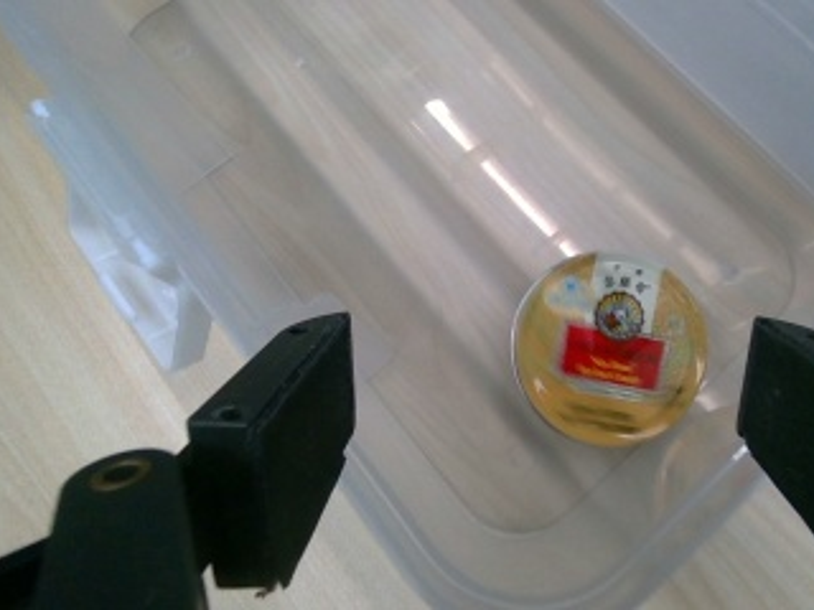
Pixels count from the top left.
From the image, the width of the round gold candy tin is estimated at 6 cm.
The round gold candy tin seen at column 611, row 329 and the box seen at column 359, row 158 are 14 cm apart.
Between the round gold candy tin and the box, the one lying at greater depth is the box.
